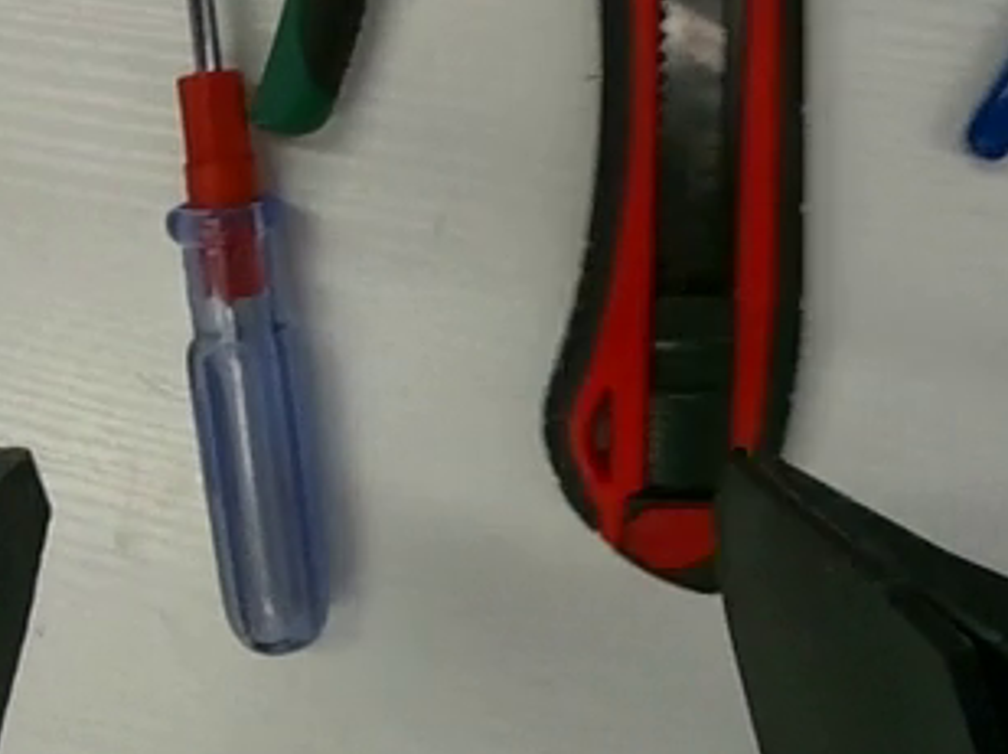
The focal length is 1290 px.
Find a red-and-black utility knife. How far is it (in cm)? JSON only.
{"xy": [676, 370], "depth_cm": 20.2}
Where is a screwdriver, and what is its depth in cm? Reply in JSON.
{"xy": [246, 380], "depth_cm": 21.7}
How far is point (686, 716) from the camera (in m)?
0.23
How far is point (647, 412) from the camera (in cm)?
20.5
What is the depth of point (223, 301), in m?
0.21
